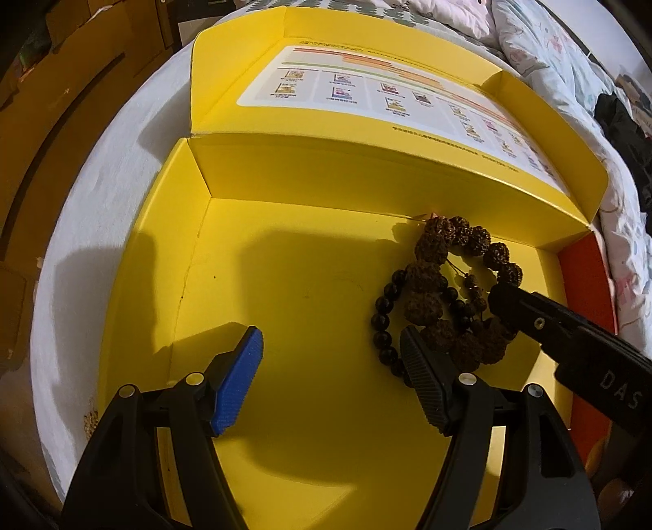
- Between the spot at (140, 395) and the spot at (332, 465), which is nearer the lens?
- Looks like the spot at (140, 395).
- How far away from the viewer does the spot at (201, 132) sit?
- Around 10.4 cm.
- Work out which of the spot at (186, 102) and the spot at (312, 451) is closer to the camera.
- The spot at (312, 451) is closer.
